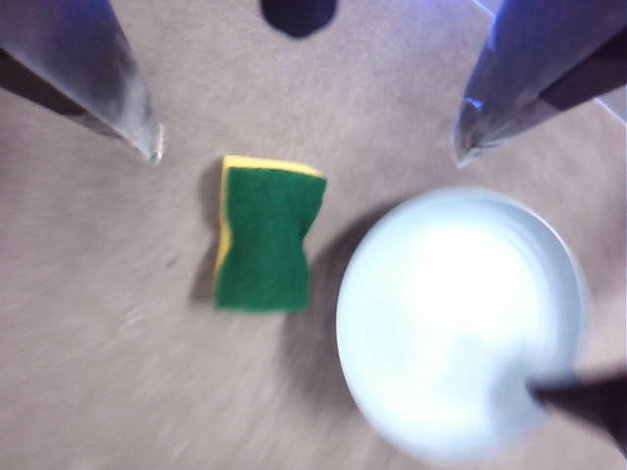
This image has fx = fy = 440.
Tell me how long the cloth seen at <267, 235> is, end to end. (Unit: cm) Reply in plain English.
The longest side of the cloth seen at <267, 235> is approximately 10.4 cm.
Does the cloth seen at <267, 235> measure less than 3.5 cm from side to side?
No
